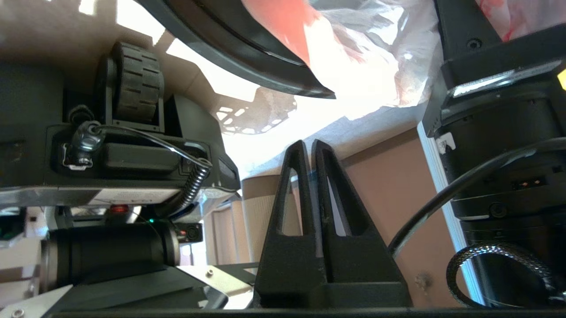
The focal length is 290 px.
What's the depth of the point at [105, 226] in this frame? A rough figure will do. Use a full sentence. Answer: The point at [105, 226] has a depth from the camera of 18 in.
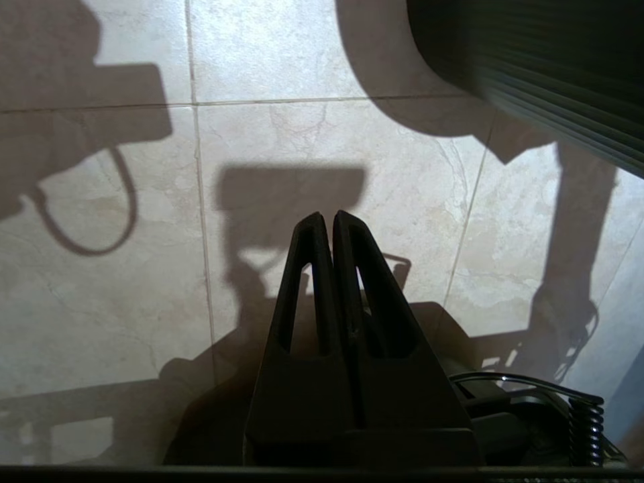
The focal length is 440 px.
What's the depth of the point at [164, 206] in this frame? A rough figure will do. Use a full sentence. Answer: The point at [164, 206] has a depth from the camera of 15 in.
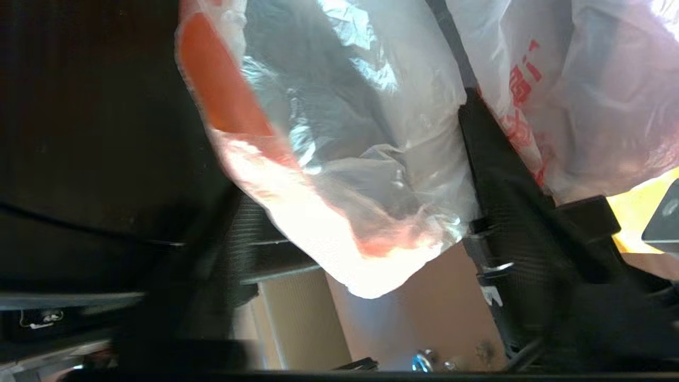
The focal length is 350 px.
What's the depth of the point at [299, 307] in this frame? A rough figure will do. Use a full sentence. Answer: The point at [299, 307] has a depth from the camera of 56 in.
